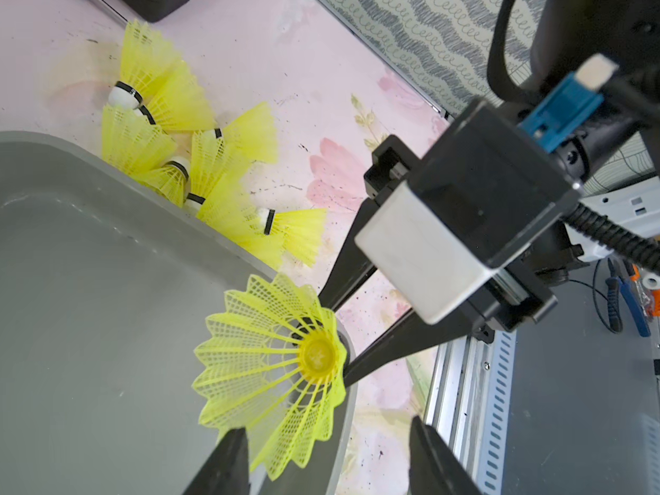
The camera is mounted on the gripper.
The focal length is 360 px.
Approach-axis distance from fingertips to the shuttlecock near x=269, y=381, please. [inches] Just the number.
1.9
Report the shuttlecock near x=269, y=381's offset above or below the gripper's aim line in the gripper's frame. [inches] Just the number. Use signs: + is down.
1.0
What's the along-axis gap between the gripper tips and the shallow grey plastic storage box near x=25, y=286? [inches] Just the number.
6.8
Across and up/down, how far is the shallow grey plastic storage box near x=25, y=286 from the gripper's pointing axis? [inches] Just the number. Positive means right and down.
(-9.3, 2.5)
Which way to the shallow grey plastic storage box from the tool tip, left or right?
left
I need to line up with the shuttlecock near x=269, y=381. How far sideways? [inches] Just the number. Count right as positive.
-1.0
